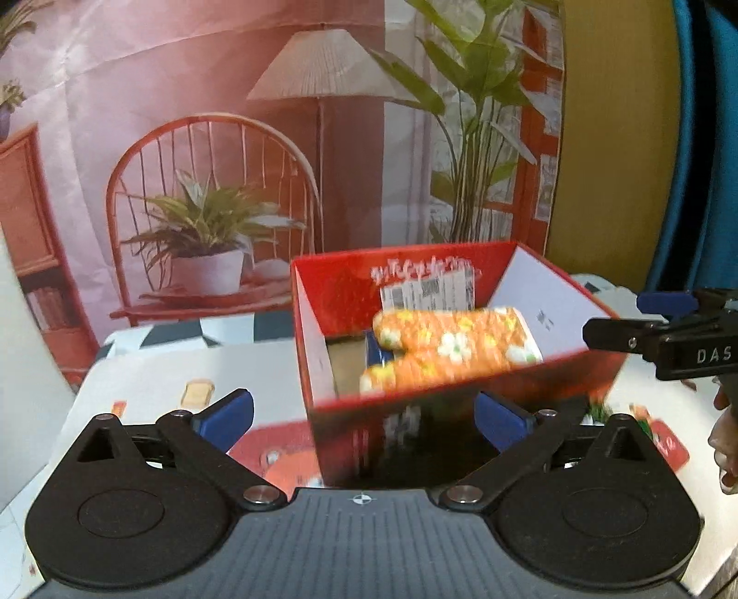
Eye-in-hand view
Q: distance camera point (328, 112)
[centimeters] Just the number.
A: 50.4
Q: At what distance from the camera does point (390, 45) appear in centimeters? Just the number.
A: 45.4
Q: Is point (555, 361) nearer the camera than point (174, 353), or is it the reverse?
A: point (555, 361)
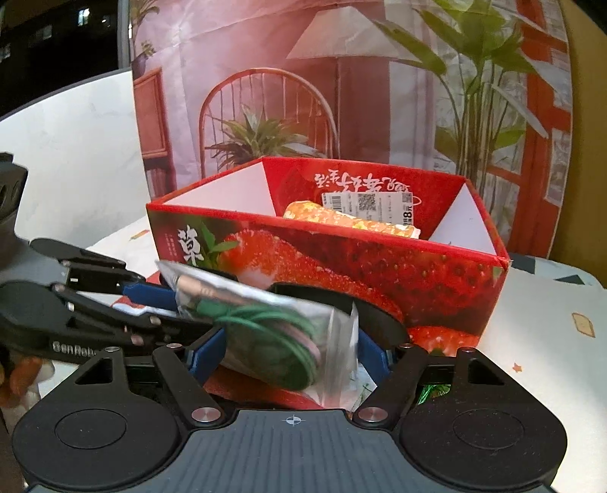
Q: distance camera point (391, 279)
[centimeters] Just the number.
A: 17.0
Q: At what distance from the camera does point (93, 130) appear in centimeters? Just the number.
A: 88.6
Q: Is point (235, 168) nearer the camera than point (427, 339), or is it the reverse?
A: point (427, 339)
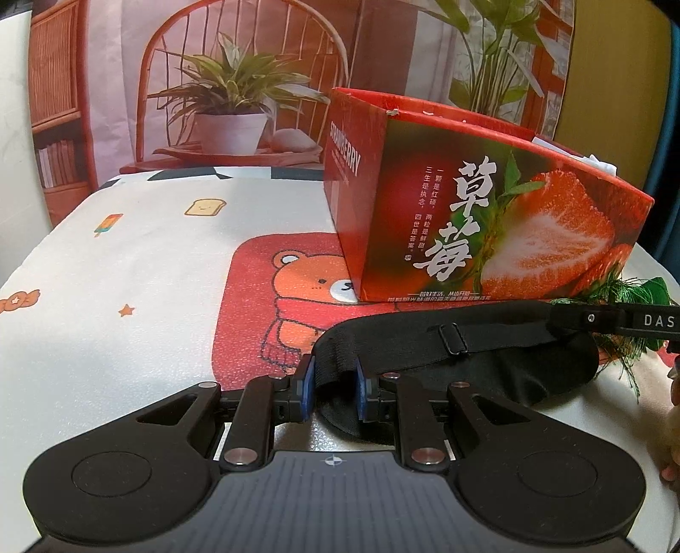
Q: distance camera point (595, 192)
[centimeters] Just the number.
A: 17.9
Q: At what distance from the camera does point (353, 425) appear in centimeters? Just the number.
A: 13.6
Q: Is point (211, 335) nearer the camera than point (451, 78), or is it the reverse?
A: point (211, 335)
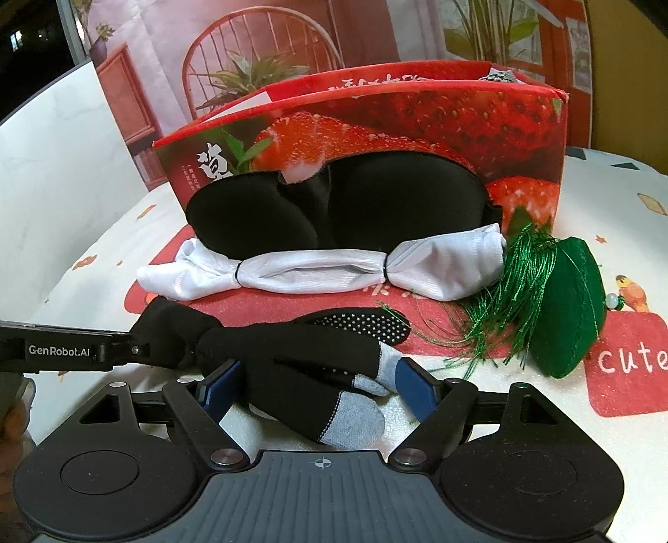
Q: distance camera point (439, 313)
[centimeters] Just the number.
A: 19.1
Q: At what distance from the camera does point (565, 161) appear in centimeters? Just the number.
A: 30.4
Q: Is point (108, 271) nearer the camera than point (136, 286), or is it the reverse?
A: point (136, 286)
